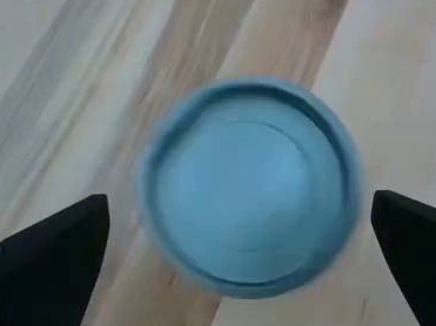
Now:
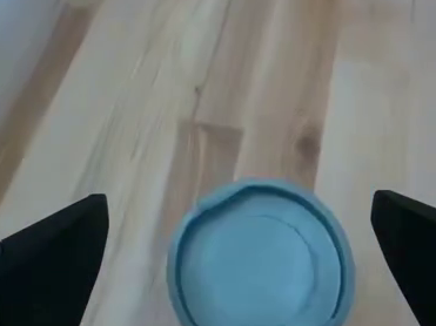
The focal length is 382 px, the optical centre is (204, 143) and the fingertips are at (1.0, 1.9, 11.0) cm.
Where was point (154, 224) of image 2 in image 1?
[155, 39]
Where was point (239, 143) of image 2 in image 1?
out of view
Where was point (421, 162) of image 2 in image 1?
out of view
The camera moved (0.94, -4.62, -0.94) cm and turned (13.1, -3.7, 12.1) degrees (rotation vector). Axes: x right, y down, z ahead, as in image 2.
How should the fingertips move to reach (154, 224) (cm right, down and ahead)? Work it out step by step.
Same point in image 1: (155, 39)
Lens distortion: small
With the camera's turn undone = (155, 39) rotated by (-13.1, 3.7, -12.1) degrees = (170, 138)
Disparity in y = 138 - 224 = -86 px
Pixels from centre = 138 - 143 = -5 px
Depth = (focal length × move down - pixels from centre × move ahead) / disparity = (382 × (-4.62) - (-5) × (-0.94)) / (-86) = (-1764.84 - 4.7) / (-86) = -1769.54 / (-86) = 20.6 cm
Right of the camera = (x - centre x) × depth / focal length = (154 - 204) × 20.6 / 382 = -2.7 cm
Down from the camera = (y - centre y) × depth / focal length = (224 - 143) × 20.6 / 382 = 4.4 cm
Offset = (right, down, depth) - fingertips = (-2.7, 4.4, 20.6) - (1.0, 1.9, 11.0) = (-3.7, 2.5, 9.6) cm
Between the fingers? no
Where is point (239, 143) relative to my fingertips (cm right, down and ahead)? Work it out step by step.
Same point in image 1: out of view, so can't triangulate
Depth ≈ 22.1 cm
Right of the camera = (x - centre x) × depth / focal length = (239 - 204) × 22.1 / 382 = 2.0 cm
Down from the camera = (y - centre y) × depth / focal length = (143 - 143) × 22.1 / 382 = 0.0 cm
Offset = (right, down, depth) - fingertips = (2.0, 0.0, 22.1) - (1.0, 1.9, 11.0) = (1.0, -1.9, 11.1) cm
Between the fingers? no
